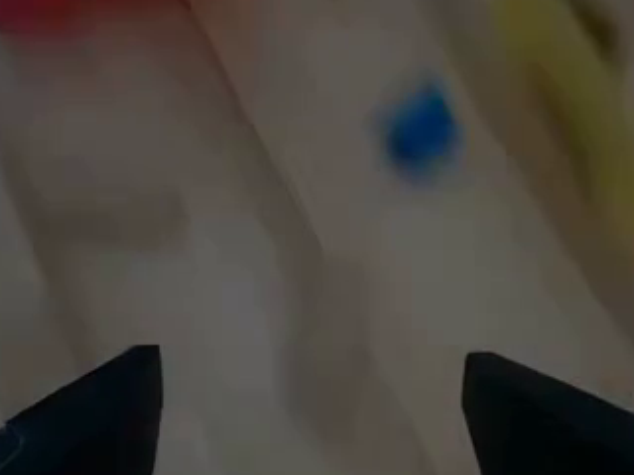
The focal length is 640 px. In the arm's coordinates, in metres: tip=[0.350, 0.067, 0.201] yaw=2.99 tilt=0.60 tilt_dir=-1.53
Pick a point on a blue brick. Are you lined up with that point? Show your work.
Blue brick: at (420, 125)
Spot straight below the gripper: (339, 396)
Error right in the image ≈ 0.043 m
Error up in the image ≈ 0.128 m
Image right, in the arm's axes = (cos(yaw), sin(yaw)) = (cos(2.99), sin(2.99)) = (-0.989, 0.151)
Image up, in the arm's axes = (-sin(yaw), cos(yaw)) = (-0.151, -0.989)
Move = error right * image right + error up * image up = 0.043 * (-0.989, 0.151) + 0.128 * (-0.151, -0.989) = (-0.062, -0.120) m
New position = tip + move = (0.350, 0.067) + (-0.062, -0.120) = (0.288, -0.053) m
Distance to move = sqrt((-0.062)^2 + (-0.120)^2) = 0.135 m
Lined up (within 0.02 m)? 0.135 >= 0.02, so no
